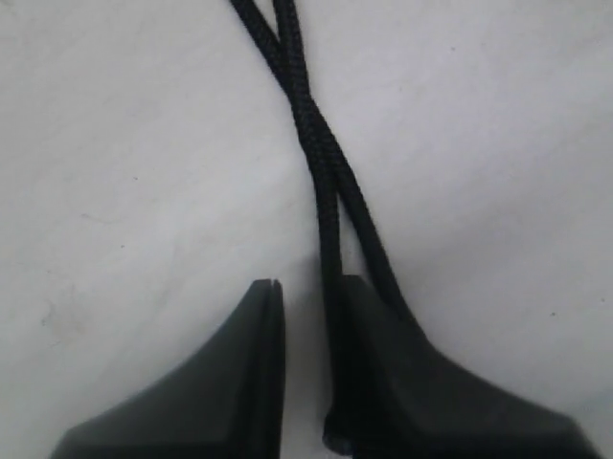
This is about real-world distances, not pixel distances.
1. Determine the distance from pixel (311, 423) to pixel (234, 356).
80 millimetres
2. Need to know the nearer one: pixel (234, 356) or pixel (311, 423).
pixel (234, 356)
3. please estimate depth for pixel (315, 238)
147 millimetres
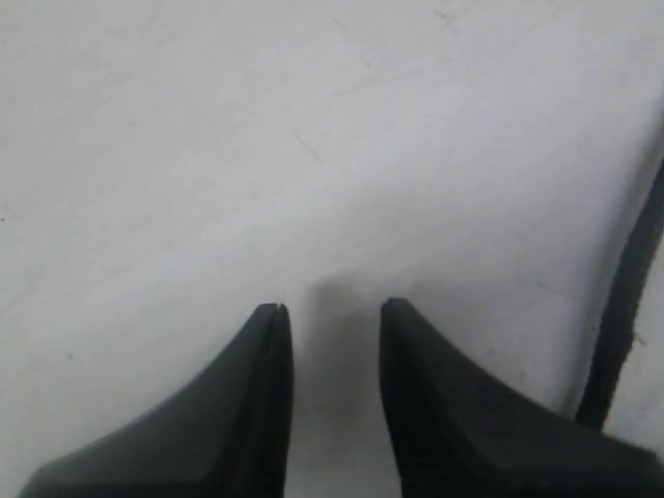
4. Determine the distance from pixel (99, 156) to pixel (544, 448).
155 millimetres
5. Need to know the nearer one: pixel (204, 351) or pixel (544, 448).
pixel (544, 448)
6. please estimate depth for pixel (606, 384)
130 millimetres
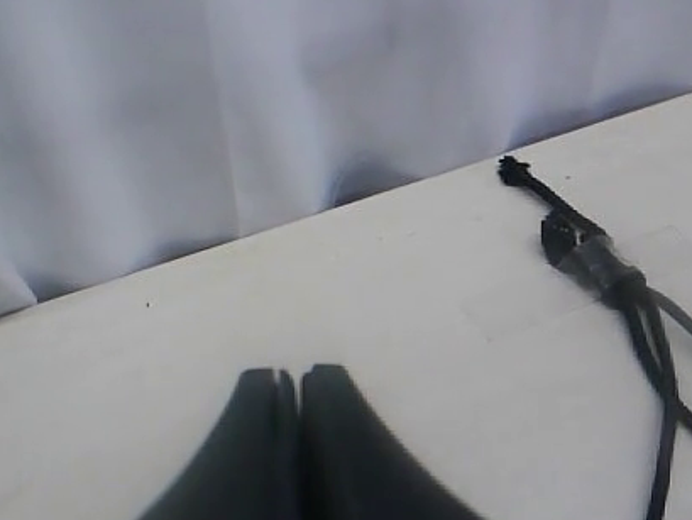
7. Determine the distance from pixel (285, 124) to pixel (354, 200).
92 millimetres
8. Need to know the nearer one: pixel (354, 200) or pixel (173, 476).
pixel (173, 476)
9. please estimate depth for pixel (665, 346)
461 millimetres
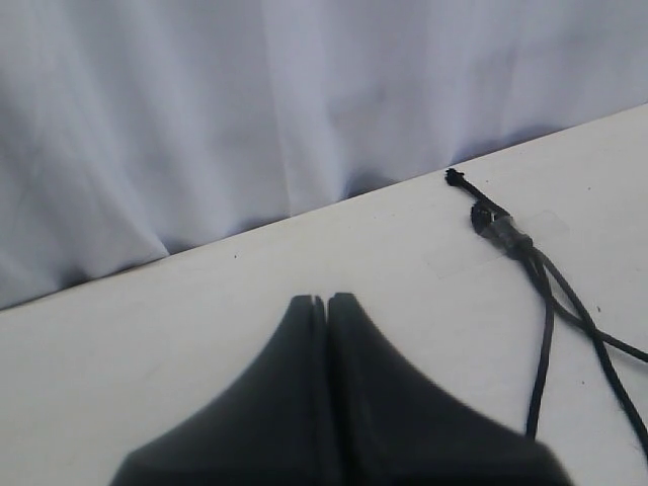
10. Determine the distance from pixel (316, 44) to pixel (455, 265).
239 millimetres
11. Need to know the nearer one: pixel (623, 34) or pixel (247, 319).
pixel (247, 319)
12. please estimate depth for pixel (438, 44)
463 millimetres
